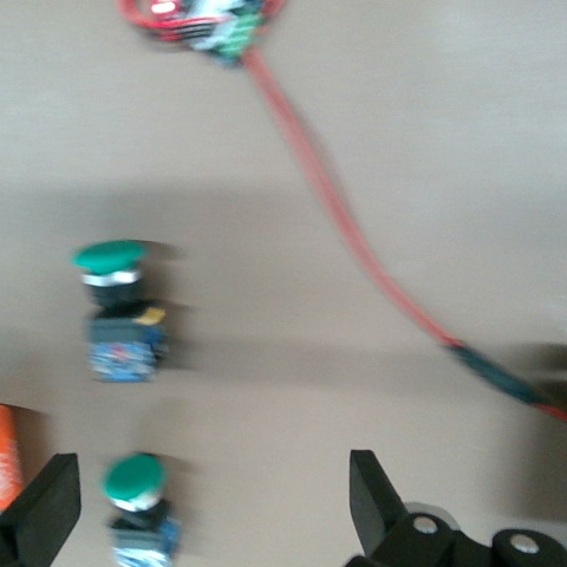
<question>What distance separates the green button at pixel (112, 256) from the camera? Write numbers in words.</question>
<answer>Twenty-four centimetres</answer>
<question>Measure longest side of the green button at pixel (112, 256). Write numbers in words.</question>
<answer>Four centimetres</answer>
